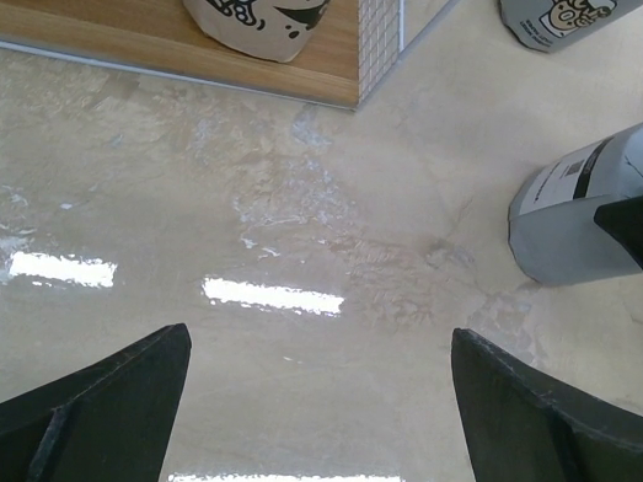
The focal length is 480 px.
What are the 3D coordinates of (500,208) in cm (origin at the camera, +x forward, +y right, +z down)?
(41.4, 15.8, -2.9)

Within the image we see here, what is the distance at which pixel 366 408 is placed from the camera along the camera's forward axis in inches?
13.43

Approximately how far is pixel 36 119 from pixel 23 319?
0.123m

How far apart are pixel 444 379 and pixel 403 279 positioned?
8.4 centimetres

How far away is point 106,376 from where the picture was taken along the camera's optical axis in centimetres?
9.9

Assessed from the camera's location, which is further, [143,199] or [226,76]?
[226,76]

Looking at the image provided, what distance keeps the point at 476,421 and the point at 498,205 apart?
0.330 m

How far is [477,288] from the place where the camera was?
15.40 inches

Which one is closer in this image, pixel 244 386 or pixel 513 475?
pixel 513 475

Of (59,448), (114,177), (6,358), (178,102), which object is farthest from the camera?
(178,102)

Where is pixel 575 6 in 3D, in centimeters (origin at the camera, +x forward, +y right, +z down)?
(40.0, 21.7, -19.9)

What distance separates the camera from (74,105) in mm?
315

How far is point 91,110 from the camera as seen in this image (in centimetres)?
31.8

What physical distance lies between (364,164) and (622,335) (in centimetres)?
29.9

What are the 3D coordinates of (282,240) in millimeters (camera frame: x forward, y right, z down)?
(344, -28, 0)

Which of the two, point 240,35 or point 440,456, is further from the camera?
point 440,456

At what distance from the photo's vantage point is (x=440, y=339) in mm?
371

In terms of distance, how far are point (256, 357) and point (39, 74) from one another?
0.227 meters

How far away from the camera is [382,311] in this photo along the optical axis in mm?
359

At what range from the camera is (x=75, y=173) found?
308 millimetres

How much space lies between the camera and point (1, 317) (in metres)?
0.280

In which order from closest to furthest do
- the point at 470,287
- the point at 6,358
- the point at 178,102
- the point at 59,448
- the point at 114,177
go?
the point at 59,448 → the point at 6,358 → the point at 114,177 → the point at 178,102 → the point at 470,287

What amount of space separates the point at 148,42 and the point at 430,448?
0.350 m
